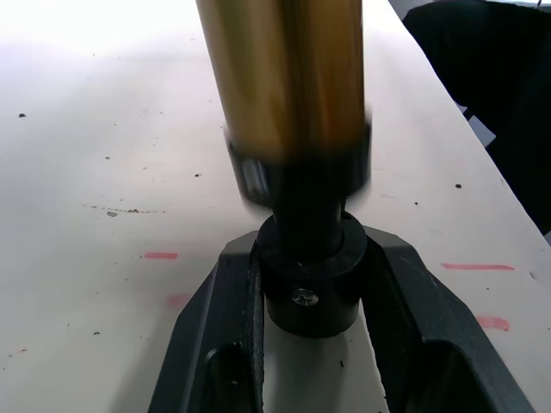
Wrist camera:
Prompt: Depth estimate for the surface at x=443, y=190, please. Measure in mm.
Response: 142

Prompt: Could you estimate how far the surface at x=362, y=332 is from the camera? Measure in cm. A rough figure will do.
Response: 10

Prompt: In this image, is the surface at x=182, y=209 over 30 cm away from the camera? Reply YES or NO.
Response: NO

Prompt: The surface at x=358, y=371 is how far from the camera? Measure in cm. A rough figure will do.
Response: 9

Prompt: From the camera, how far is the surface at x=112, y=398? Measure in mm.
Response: 83

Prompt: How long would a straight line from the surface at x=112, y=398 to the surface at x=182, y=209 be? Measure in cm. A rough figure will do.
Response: 7

